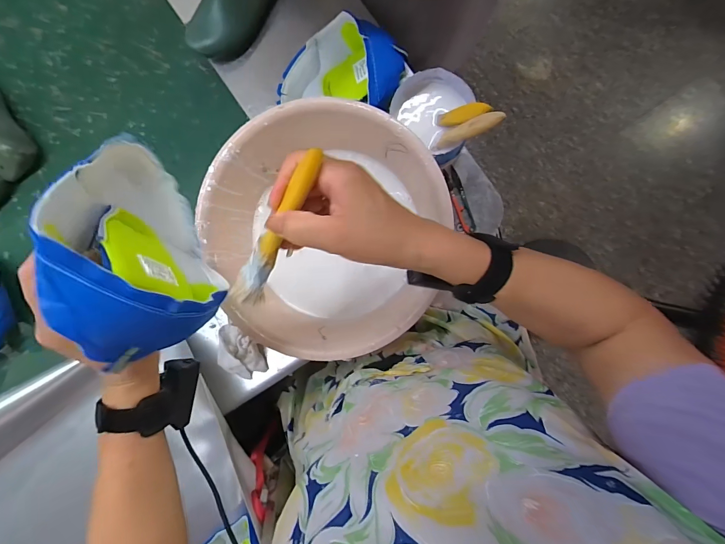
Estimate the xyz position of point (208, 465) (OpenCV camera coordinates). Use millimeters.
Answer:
(-253, 317, 556)

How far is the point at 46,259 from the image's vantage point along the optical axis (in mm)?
205

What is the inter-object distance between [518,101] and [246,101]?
3.299 ft

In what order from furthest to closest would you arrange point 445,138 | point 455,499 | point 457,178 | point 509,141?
point 509,141 → point 457,178 → point 445,138 → point 455,499

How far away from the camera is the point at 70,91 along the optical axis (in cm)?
61.5

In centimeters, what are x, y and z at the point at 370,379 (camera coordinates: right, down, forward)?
(0.8, 11.9, 37.3)

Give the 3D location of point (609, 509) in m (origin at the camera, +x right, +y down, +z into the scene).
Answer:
(0.130, 0.125, 0.178)

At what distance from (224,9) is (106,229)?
0.425m

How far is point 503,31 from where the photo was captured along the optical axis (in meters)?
1.238

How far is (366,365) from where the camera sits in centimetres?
48.3

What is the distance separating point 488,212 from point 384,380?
0.310 m

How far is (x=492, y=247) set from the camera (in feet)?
0.898

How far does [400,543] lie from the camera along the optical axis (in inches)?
8.21

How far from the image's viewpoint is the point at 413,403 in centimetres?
29.9

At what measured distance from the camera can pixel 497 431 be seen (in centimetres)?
24.3

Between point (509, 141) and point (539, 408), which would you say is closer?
point (539, 408)

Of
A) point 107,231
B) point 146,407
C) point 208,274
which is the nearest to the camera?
point 107,231

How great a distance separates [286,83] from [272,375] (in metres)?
0.455

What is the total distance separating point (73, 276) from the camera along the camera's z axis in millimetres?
215

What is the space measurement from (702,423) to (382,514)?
7.90 inches

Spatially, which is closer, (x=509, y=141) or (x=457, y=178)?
(x=457, y=178)

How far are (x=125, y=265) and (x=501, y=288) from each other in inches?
11.54

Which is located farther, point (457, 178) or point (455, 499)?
point (457, 178)
